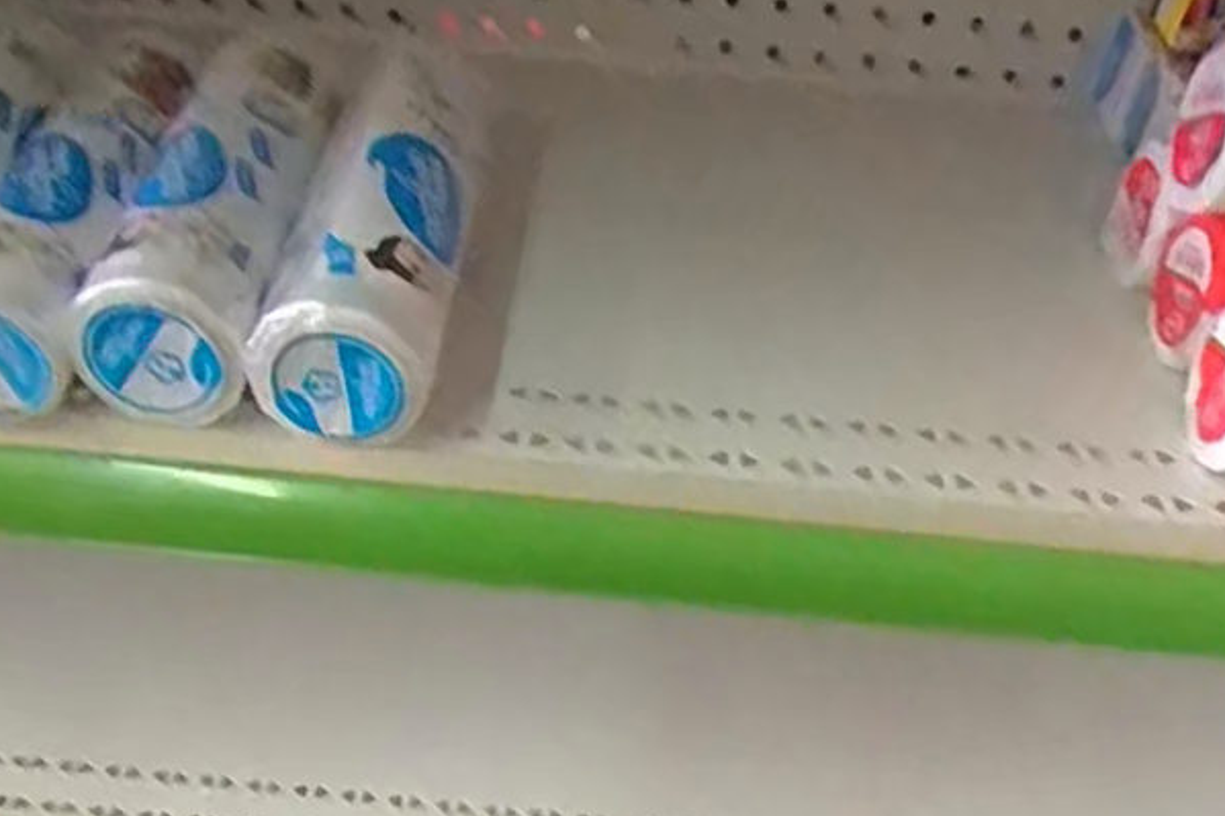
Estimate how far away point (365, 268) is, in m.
0.431
